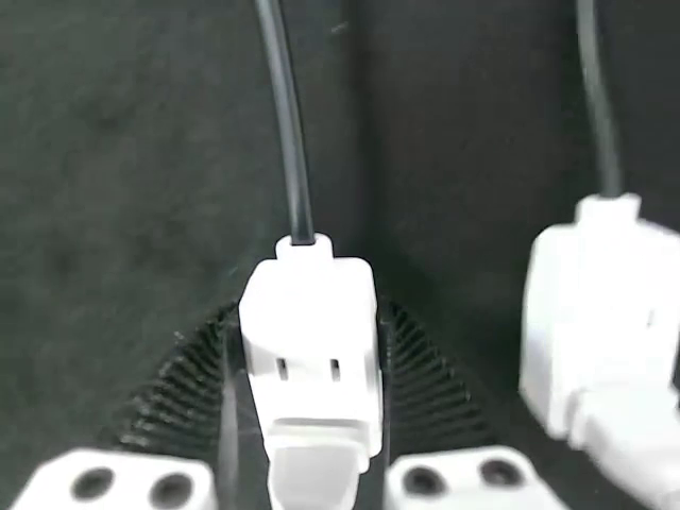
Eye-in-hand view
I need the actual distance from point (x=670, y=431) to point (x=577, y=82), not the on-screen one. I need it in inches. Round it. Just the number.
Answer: 3
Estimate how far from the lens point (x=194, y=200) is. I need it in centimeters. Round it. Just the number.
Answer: 12
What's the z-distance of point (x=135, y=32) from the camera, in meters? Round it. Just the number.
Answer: 0.11
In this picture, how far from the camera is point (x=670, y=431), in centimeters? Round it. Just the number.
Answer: 10
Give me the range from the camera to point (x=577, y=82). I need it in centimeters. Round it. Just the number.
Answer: 11
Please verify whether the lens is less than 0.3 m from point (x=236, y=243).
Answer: Yes
